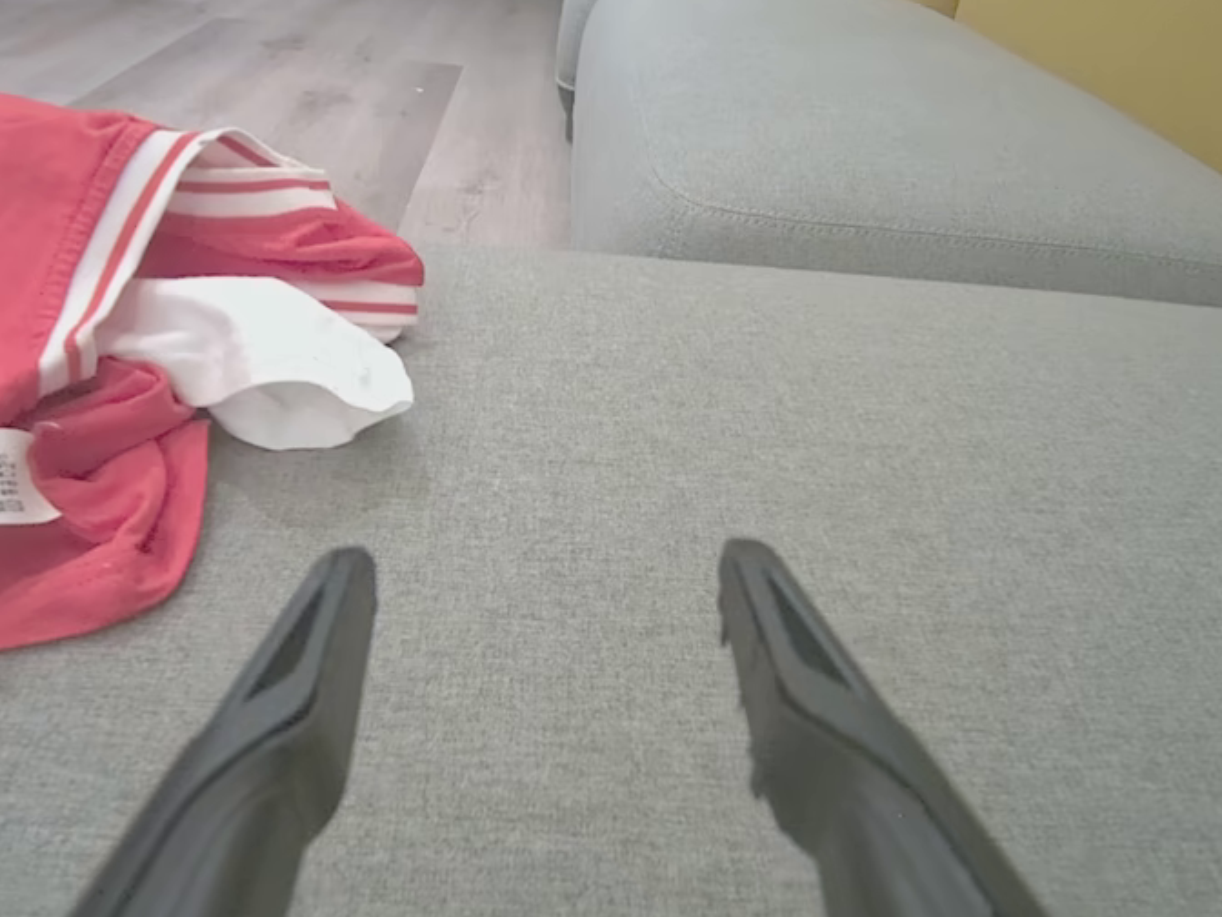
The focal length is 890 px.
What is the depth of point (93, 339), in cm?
23.0
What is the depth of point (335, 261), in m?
0.317
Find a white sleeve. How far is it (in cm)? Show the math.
Pixel: (271, 361)
Edges: (135, 280), (368, 425)
Apparent size = sqrt((368 - 135)^2 + (425 - 280)^2) = 274 px
True size: about 8.0 cm
Depth = focal length * true size / apparent size = 890 * 8.0 / 274 = 26.0 cm
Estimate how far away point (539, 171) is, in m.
1.678
